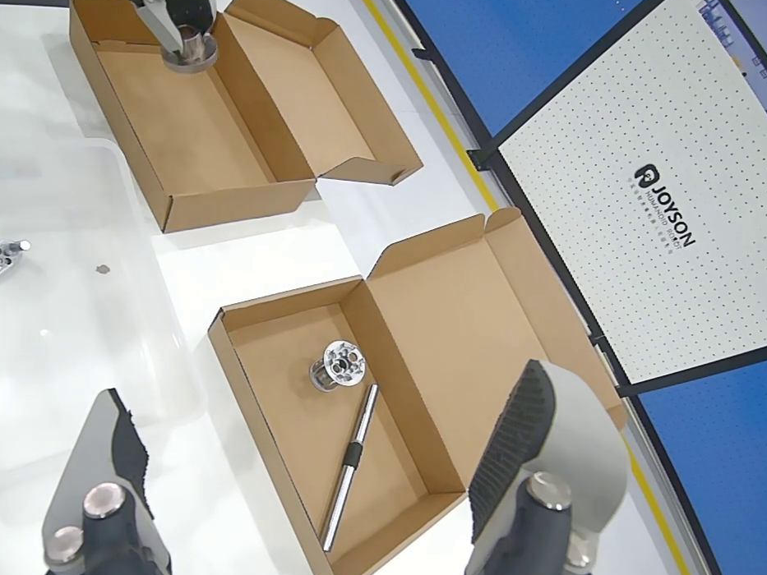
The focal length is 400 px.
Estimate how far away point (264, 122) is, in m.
0.562
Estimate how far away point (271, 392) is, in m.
0.471
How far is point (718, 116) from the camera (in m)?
1.274
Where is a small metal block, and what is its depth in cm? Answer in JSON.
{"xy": [342, 365], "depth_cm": 47.4}
